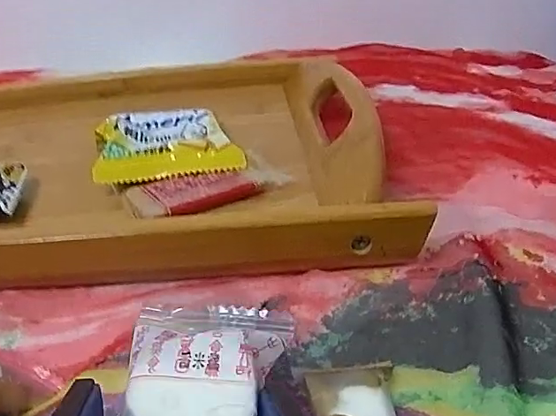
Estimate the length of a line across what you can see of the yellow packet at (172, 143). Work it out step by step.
Physical span: about 6.7 cm
Edge pixels: (99, 151), (227, 137)
Apparent span = sqrt((227 - 99)^2 + (151 - 137)^2) = 129 px
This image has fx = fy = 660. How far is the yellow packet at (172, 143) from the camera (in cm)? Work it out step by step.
Depth = focal length * physical span / apparent span = 660 * 6.7 / 129 = 34.3 cm
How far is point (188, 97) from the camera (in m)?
0.47
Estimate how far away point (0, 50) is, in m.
0.70
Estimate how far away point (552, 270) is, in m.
0.25
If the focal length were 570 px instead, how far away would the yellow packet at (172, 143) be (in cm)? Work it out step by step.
Depth = focal length * physical span / apparent span = 570 * 6.7 / 129 = 29.6 cm
